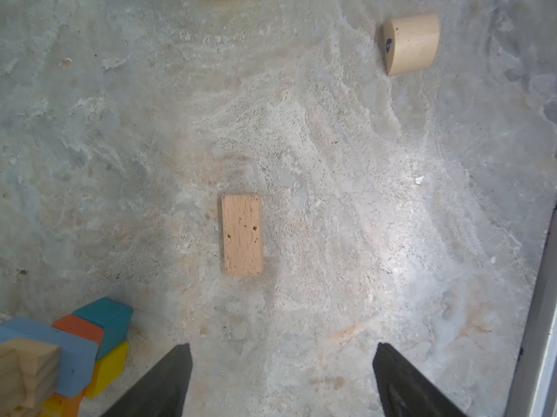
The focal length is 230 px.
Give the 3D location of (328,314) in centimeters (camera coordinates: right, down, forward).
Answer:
(4.3, 8.4, 19.2)

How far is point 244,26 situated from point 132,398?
8.89 inches

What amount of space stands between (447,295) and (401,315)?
3.9cm

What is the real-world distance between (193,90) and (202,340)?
199 mm

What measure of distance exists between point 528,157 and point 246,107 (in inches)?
8.67

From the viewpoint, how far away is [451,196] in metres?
0.18

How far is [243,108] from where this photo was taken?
195mm

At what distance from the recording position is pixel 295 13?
190 mm

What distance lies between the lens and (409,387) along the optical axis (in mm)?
68

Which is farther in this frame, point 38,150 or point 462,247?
point 38,150

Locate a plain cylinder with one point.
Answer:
(410, 43)

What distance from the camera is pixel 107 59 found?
205 millimetres

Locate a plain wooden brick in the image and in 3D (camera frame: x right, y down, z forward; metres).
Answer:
[242, 235], at (-0.028, 0.020, 0.183)

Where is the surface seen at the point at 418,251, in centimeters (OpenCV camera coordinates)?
(11.3, 3.3, 18.4)

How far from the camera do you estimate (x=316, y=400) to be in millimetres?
194

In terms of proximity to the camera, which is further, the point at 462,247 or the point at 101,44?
the point at 101,44

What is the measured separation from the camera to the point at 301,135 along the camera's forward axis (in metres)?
0.19

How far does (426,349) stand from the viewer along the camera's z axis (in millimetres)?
184
